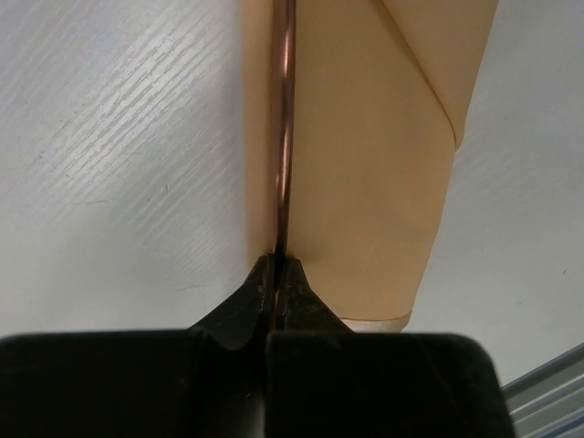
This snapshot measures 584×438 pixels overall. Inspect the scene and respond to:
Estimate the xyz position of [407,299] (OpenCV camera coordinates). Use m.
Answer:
(0.064, 0.043, 0.203)

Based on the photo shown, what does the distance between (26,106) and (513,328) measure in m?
0.284

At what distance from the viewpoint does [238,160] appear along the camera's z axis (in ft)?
0.494

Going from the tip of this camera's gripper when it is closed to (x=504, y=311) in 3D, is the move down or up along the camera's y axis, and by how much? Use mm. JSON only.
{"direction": "down", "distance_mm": 39}

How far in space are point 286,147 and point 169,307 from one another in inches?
4.14

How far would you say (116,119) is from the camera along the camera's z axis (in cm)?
13.6

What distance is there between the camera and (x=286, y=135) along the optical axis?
147mm

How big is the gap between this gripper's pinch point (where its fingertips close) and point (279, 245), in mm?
20

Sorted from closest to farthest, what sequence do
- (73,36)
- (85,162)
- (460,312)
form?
(73,36) < (85,162) < (460,312)

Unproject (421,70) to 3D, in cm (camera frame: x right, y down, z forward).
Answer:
(4.9, -6.0, 13.9)

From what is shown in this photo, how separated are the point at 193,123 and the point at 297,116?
0.041m

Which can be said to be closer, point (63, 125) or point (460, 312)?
point (63, 125)

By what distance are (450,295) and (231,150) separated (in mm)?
151

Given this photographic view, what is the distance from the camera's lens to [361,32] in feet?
0.425

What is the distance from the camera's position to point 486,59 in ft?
0.464

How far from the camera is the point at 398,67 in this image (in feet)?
0.450

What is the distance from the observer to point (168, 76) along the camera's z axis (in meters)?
0.130

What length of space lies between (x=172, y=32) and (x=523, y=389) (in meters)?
0.331

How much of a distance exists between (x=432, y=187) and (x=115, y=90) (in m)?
0.139

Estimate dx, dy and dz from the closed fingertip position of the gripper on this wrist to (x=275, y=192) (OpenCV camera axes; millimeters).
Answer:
(-3, -30, 9)

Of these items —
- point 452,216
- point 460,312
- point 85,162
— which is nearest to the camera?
point 85,162

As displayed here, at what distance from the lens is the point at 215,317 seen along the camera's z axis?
8.4 cm

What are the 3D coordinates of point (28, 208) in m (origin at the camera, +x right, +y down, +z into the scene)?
(-0.113, -0.007, 0.150)

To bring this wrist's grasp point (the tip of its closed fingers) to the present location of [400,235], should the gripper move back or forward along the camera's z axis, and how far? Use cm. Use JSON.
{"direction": "forward", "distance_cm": 2.7}

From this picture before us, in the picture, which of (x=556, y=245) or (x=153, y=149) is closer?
(x=153, y=149)

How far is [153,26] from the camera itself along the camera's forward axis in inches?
4.80
